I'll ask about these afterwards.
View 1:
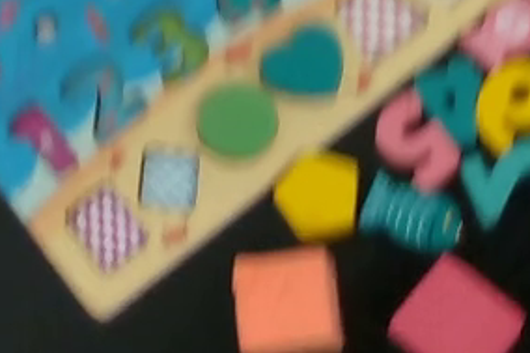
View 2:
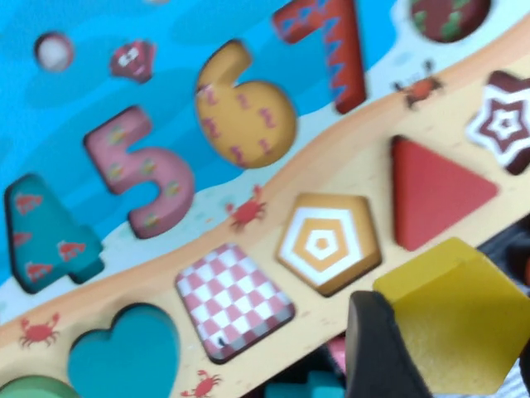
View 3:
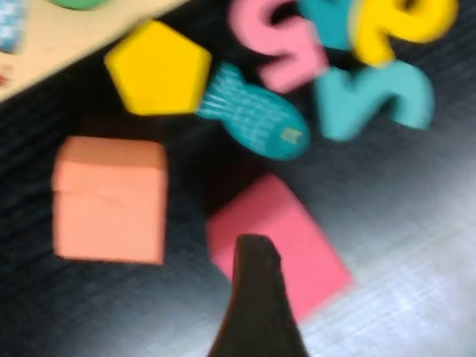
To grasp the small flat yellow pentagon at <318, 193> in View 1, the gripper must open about 35 millimeters.
